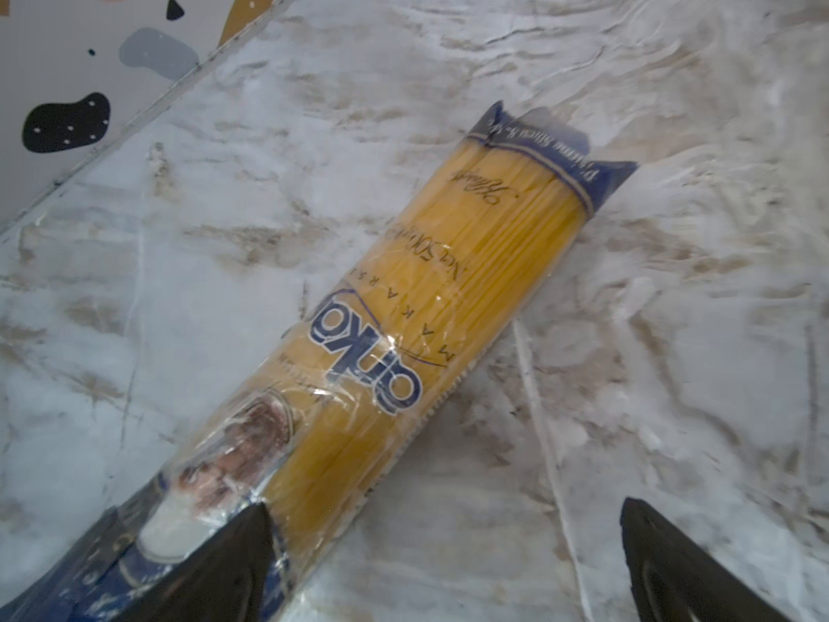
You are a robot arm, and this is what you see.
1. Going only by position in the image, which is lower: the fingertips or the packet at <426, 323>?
The fingertips are lower in the image.
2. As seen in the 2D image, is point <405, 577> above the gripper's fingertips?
No.
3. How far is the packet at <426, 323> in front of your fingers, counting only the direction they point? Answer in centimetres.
To be level with the packet at <426, 323>, the gripper must still advance 5.6cm.
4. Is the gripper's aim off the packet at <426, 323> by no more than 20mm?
no
